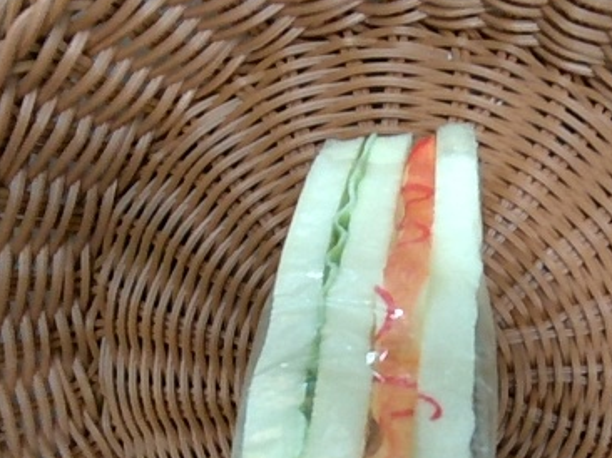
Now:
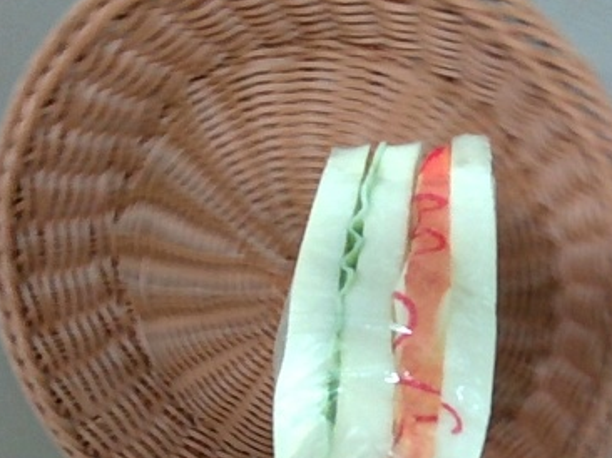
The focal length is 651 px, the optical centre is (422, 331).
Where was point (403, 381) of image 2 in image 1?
moved
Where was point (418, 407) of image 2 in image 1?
moved
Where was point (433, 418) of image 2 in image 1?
moved
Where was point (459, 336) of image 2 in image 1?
moved
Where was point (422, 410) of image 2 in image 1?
moved
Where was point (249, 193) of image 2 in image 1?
hidden
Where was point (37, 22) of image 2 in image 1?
out of view
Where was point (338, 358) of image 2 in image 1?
moved
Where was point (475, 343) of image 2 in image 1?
moved
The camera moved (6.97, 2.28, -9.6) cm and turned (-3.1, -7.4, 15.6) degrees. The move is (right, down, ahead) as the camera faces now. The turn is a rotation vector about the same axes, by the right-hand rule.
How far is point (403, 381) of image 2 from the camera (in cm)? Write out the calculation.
Same point in image 1: it moved, so can't triangulate
Estimated depth ≈ 14.2 cm
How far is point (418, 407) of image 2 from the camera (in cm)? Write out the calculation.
Same point in image 1: it moved, so can't triangulate
Estimated depth ≈ 13.9 cm
